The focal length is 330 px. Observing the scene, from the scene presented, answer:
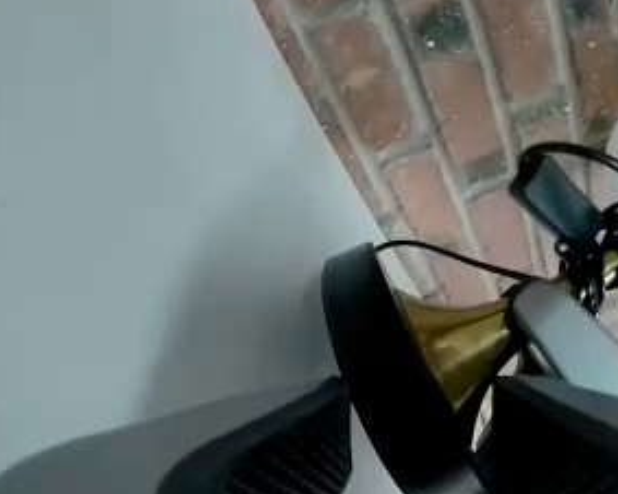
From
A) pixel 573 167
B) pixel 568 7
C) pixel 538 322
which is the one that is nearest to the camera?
pixel 538 322

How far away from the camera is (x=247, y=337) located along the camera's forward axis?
0.14m

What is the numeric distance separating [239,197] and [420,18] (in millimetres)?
168

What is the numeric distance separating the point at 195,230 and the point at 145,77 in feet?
0.21

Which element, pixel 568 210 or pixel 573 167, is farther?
pixel 573 167

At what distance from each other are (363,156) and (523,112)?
0.446 ft

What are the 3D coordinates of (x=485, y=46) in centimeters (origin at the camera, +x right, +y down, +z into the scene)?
(11.6, -14.3, 18.4)

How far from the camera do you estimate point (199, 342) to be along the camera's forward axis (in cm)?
12.4

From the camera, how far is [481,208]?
271 millimetres

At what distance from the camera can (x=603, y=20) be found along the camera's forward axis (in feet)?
0.45

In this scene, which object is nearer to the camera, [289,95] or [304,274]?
[304,274]

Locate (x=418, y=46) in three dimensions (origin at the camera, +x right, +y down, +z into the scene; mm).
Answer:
(69, -142, 199)

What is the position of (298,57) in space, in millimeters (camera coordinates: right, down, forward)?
(-15, -137, 227)

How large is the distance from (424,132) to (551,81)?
0.11 meters

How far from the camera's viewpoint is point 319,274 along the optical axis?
203 mm

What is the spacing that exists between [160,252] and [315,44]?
0.18 metres

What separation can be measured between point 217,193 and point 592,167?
29.5cm

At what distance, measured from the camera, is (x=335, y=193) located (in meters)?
0.25

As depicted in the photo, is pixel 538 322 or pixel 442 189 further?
pixel 442 189

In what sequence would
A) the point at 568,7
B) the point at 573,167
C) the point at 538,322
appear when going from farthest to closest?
1. the point at 573,167
2. the point at 568,7
3. the point at 538,322

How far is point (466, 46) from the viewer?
7.40 inches

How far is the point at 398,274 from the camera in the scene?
320 millimetres

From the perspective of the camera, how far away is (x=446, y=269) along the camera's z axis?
13.00 inches
